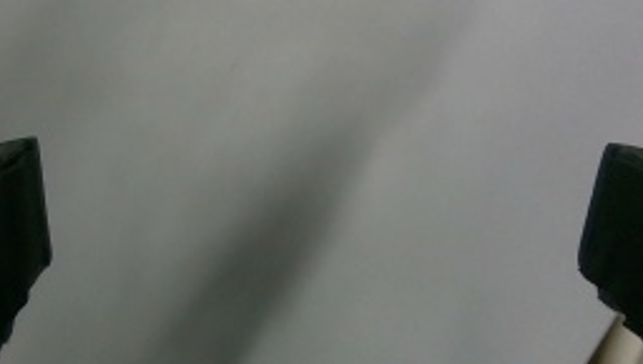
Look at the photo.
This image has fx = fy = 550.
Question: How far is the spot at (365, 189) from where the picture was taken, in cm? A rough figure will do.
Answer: 16

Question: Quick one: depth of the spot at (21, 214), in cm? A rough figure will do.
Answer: 8

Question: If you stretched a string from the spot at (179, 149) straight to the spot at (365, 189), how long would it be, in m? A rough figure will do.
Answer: 0.05

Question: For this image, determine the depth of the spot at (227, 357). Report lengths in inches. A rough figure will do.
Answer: 6

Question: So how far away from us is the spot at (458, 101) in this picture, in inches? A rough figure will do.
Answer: 6

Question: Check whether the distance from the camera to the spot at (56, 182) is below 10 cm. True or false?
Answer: False

